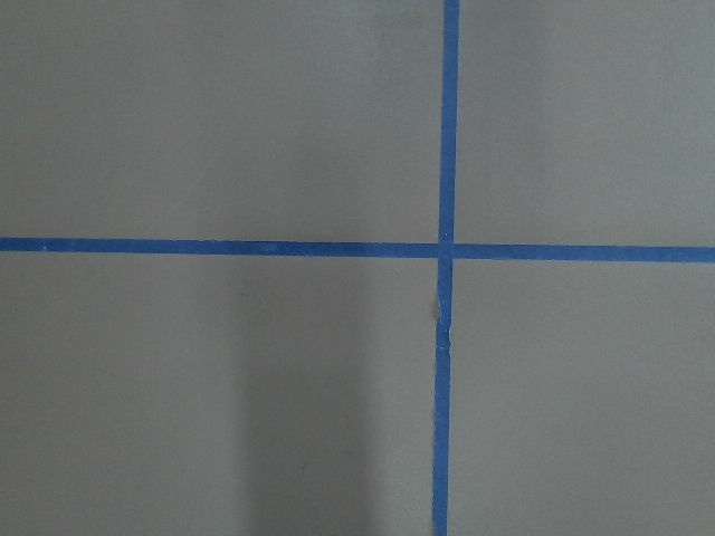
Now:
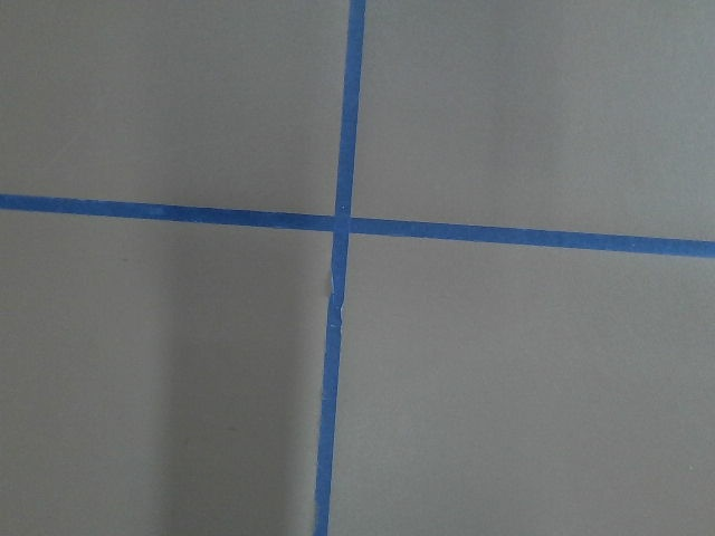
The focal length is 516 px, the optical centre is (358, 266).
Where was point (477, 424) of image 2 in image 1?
[590, 440]
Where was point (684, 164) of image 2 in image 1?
out of view
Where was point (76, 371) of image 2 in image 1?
[200, 401]
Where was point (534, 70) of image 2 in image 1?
[623, 96]
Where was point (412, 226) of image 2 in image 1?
[514, 248]
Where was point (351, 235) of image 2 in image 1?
[455, 260]
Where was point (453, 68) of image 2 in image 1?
[544, 99]
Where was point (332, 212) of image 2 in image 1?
[435, 240]
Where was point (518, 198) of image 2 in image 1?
[616, 216]
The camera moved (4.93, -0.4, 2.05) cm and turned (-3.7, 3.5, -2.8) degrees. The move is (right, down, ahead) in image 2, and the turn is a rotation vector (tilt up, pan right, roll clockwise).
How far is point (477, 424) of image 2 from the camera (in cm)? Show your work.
Same point in image 1: (590, 440)
Lens distortion: small
With the camera's turn undone = (590, 440) rotated by (3.7, -3.5, 2.8) degrees = (541, 410)
Disparity in x = 541 - 477 = 64 px
Pixels from centre = 541 - 358 = 183 px
Depth = (focal length * move right - pixels from centre * move ahead) / disparity = (516 * 4.93 - 183 * 2.05) / 64 = (2543.88 - 375.15) / 64 = 2168.73 / 64 = 33.9 cm
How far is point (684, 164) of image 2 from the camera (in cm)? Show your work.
Same point in image 1: out of view, so can't triangulate
Estimated depth ~ 32.0 cm
